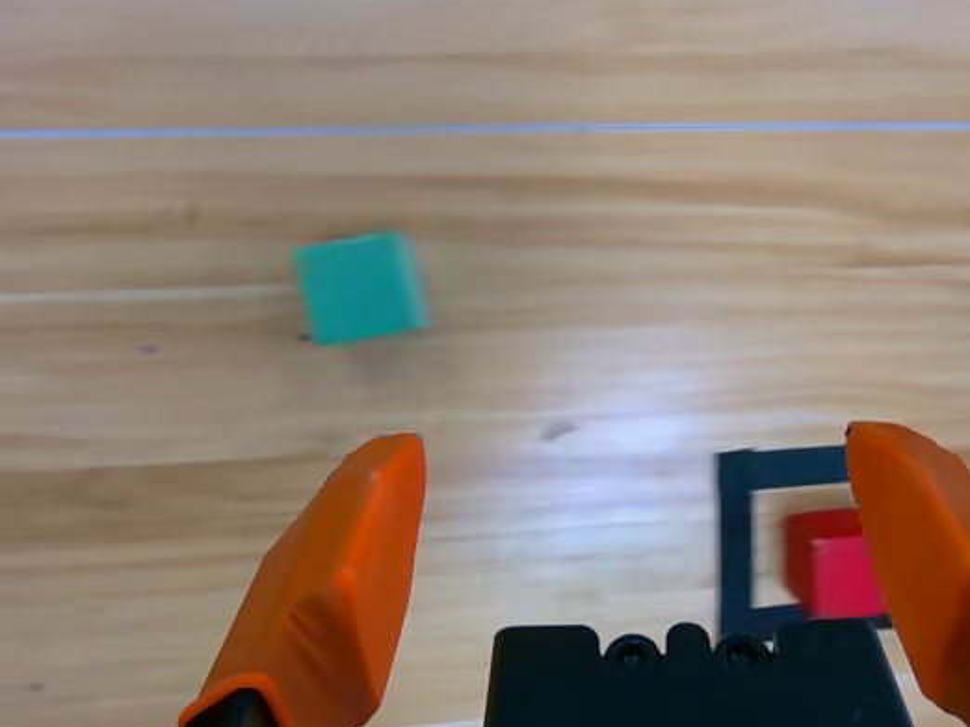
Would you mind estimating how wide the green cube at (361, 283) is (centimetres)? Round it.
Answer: It measures about 4cm.
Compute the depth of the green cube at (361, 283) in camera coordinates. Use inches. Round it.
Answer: Maybe 11in.
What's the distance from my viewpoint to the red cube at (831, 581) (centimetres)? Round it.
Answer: That's 34cm.
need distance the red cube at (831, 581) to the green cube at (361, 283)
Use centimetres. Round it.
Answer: I get 24cm.
